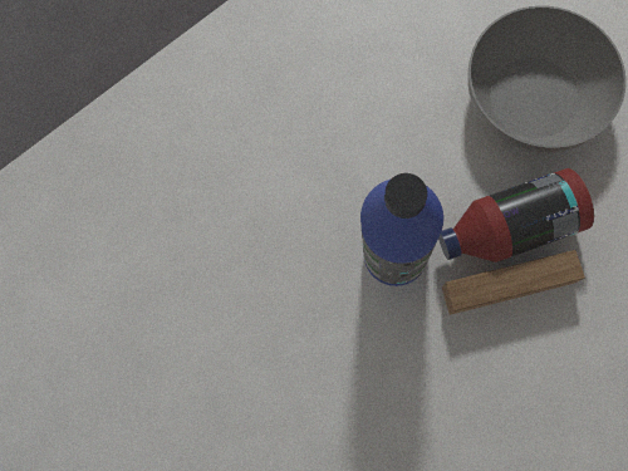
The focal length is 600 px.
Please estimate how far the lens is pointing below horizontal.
About 76°
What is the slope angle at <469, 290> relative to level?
About 0°
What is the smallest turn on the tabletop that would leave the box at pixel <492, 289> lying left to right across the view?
About 13°
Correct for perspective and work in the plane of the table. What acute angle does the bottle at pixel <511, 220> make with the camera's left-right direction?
About 18°
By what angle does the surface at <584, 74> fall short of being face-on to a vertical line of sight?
About 42°
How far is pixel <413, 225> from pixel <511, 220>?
About 0.159 m
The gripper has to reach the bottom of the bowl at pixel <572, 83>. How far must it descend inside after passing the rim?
About 0.053 m
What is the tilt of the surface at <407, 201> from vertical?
About 90°
